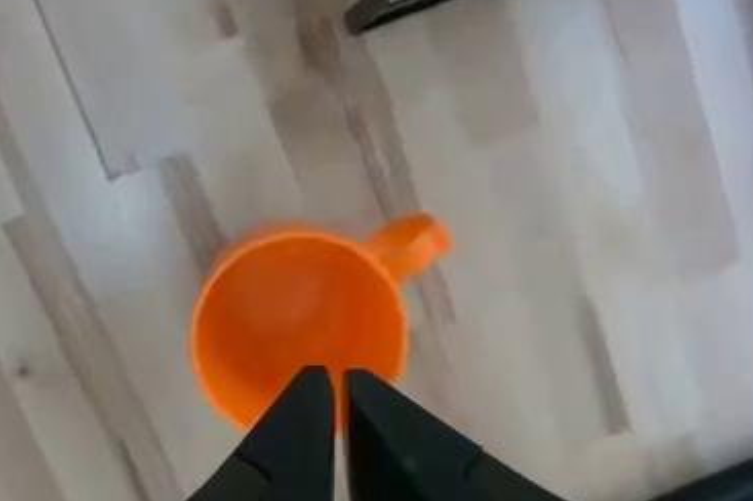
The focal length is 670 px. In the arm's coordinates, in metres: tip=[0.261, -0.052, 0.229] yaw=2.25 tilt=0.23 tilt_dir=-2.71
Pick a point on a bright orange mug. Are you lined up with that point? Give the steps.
Bright orange mug: pixel (298, 304)
Going straight down, the gripper lands at: (283, 255)
Error right in the image ≈ 0.008 m
Error up in the image ≈ -0.026 m
Image right, in the arm's axes = (cos(yaw), sin(yaw)) = (cos(2.25), sin(2.25)) = (-0.628, 0.778)
Image up, in the arm's axes = (-sin(yaw), cos(yaw)) = (-0.778, -0.628)
Move = error right * image right + error up * image up = 0.008 * (-0.628, 0.778) + (-0.026) * (-0.778, -0.628) = (0.015, 0.023) m
Target = tip + move = (0.261, -0.052) + (0.015, 0.023) = (0.276, -0.029) m
Length of the move = sqrt(0.015^2 + 0.023^2) = 0.027 m
Lined up (within 0.02 m)? 0.027 >= 0.02, so no
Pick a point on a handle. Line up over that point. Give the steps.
Handle: pixel (411, 241)
Going straight down, the gripper lands at: (283, 255)
Error right in the image ≈ 0.049 m
Error up in the image ≈ 0.012 m
Image right, in the arm's axes = (cos(yaw), sin(yaw)) = (cos(2.25), sin(2.25)) = (-0.628, 0.778)
Image up, in the arm's axes = (-sin(yaw), cos(yaw)) = (-0.778, -0.628)
Move = error right * image right + error up * image up = 0.049 * (-0.628, 0.778) + 0.012 * (-0.778, -0.628) = (-0.040, 0.031) m
Target = tip + move = (0.261, -0.052) + (-0.040, 0.031) = (0.221, -0.021) m
Length of the move = sqrt((-0.040)^2 + 0.031^2) = 0.051 m
Lined up before moving (within 0.02 m)? 0.051 >= 0.02, so no
